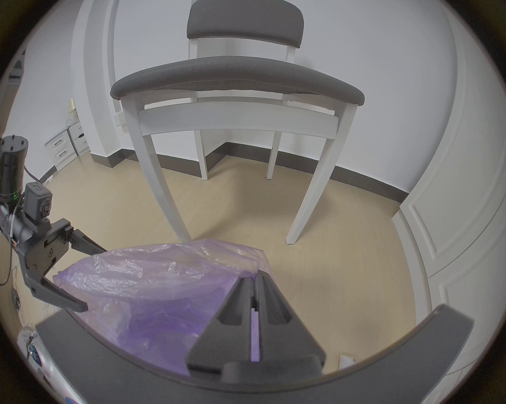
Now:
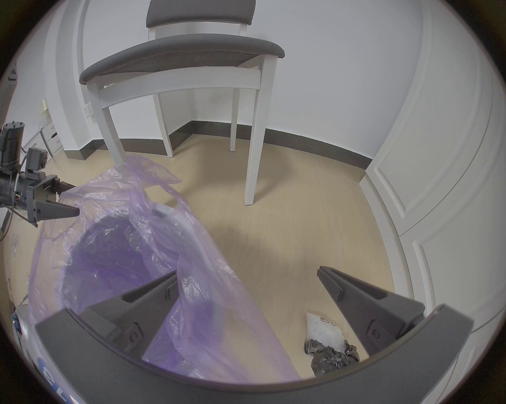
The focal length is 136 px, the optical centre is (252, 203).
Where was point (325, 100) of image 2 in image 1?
[364, 131]
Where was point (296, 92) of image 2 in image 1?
hidden
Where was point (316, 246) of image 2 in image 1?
[353, 290]
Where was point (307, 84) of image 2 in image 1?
hidden
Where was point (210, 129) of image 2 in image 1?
[245, 153]
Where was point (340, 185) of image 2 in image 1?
[375, 221]
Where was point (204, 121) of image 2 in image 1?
[240, 144]
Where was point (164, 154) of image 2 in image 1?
[199, 176]
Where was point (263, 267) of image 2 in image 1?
[304, 312]
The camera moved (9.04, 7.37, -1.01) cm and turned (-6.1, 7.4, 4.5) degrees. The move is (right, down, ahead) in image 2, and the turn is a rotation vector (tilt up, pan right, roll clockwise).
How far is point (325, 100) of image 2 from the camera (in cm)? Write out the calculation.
Same point in image 1: (364, 131)
Lens distortion: too large to triangulate
Depth ≈ 54.9 cm
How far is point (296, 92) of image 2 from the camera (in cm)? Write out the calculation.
Same point in image 1: hidden, so can't triangulate
Depth ≈ 55.5 cm
